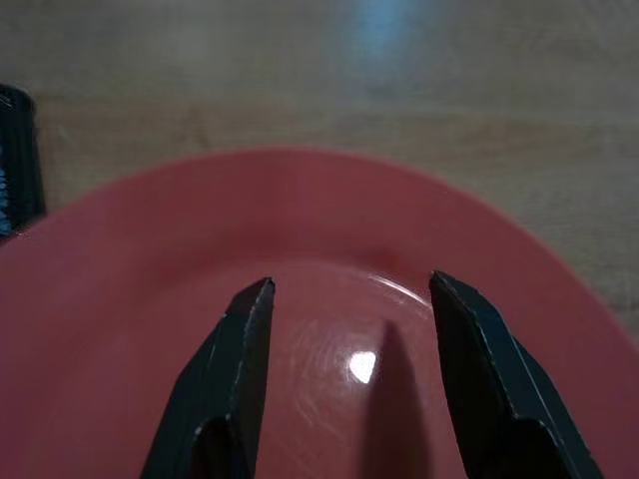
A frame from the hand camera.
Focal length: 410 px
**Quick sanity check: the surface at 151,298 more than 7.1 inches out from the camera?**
no

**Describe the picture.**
Two dark gripper fingers are held over a shiny red plate on a wooden surface, with part of a dark object at the left edge.

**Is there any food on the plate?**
No, none is visible.

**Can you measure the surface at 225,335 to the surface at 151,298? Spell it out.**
two inches

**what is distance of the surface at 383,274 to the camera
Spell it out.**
five inches

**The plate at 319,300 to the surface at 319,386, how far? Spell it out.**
one inch

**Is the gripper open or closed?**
Open.

